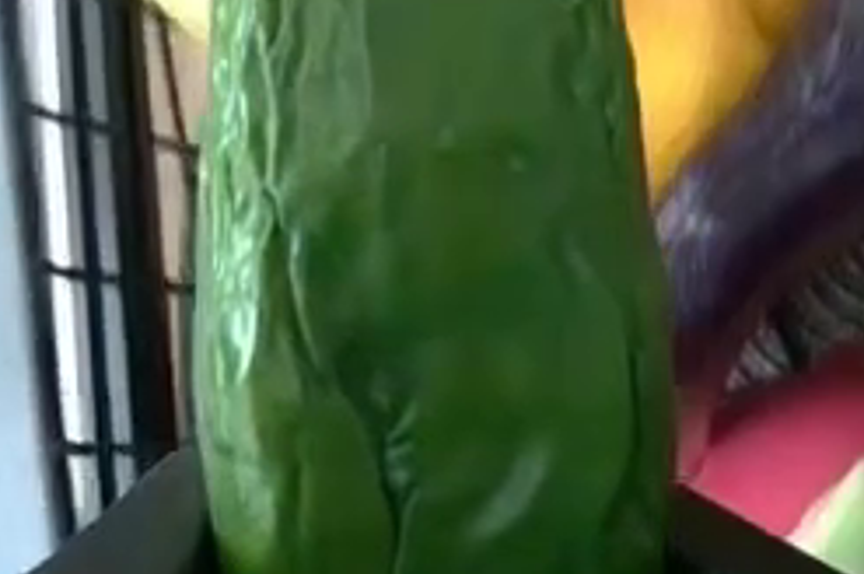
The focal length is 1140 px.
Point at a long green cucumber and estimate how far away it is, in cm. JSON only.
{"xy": [425, 334], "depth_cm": 7.6}
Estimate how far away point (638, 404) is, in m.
0.08
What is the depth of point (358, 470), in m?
0.08
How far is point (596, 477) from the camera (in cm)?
7.7
